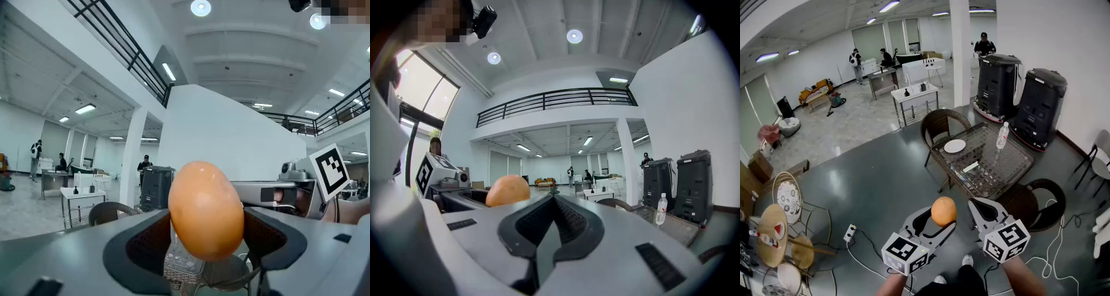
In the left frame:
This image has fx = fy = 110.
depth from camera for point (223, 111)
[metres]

It's roughly 2.765 m from the lens.

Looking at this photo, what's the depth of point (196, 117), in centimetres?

It's about 298.3 cm away.

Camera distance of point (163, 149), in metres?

Roughly 3.102 m.

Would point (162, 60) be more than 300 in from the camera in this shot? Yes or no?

no

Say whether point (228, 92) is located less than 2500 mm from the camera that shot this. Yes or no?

no

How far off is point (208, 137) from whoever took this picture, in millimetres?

Somewhere near 2759 mm.

